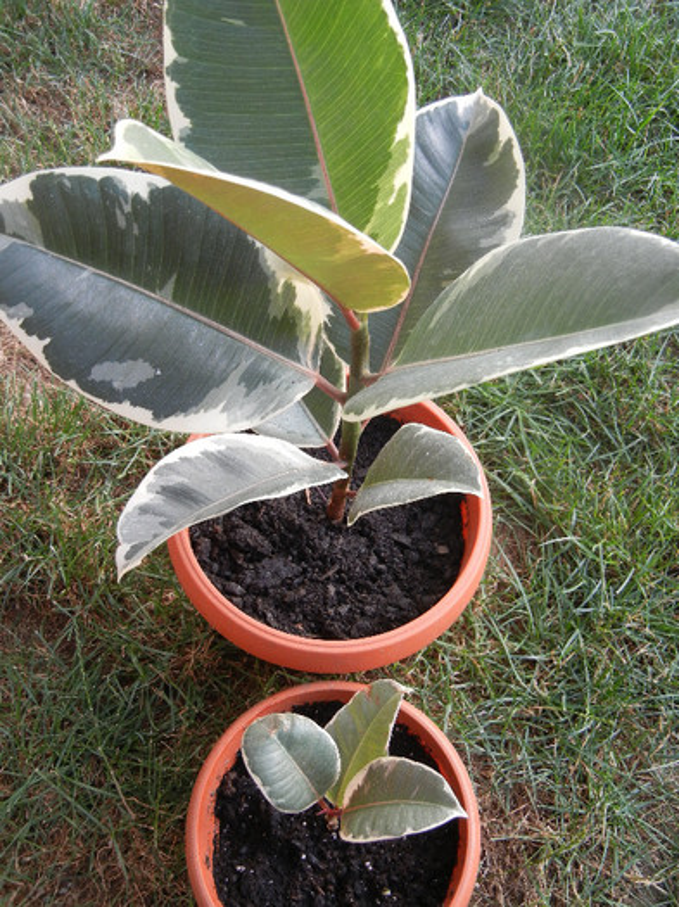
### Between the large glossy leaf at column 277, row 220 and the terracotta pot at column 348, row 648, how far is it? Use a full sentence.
Measured point to point, the terracotta pot at column 348, row 648 and the large glossy leaf at column 277, row 220 are 353 millimetres apart.

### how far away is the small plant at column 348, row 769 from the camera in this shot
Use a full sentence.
The camera depth at the small plant at column 348, row 769 is 989 millimetres.

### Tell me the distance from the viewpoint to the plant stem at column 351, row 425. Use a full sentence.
The plant stem at column 351, row 425 is at a depth of 988 millimetres.

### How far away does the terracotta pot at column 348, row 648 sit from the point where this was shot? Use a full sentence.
In camera coordinates, the terracotta pot at column 348, row 648 has a depth of 1003 millimetres.

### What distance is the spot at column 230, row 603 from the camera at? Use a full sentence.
From where the picture was taken, the spot at column 230, row 603 is about 1026 millimetres away.

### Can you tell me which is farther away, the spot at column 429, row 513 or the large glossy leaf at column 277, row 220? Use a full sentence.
Given the spot at column 429, row 513 and the large glossy leaf at column 277, row 220, the farther one from the lens is the spot at column 429, row 513.

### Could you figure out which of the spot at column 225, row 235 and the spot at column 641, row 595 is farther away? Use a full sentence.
Between the spot at column 225, row 235 and the spot at column 641, row 595, the more distant from the lens is the spot at column 641, row 595.

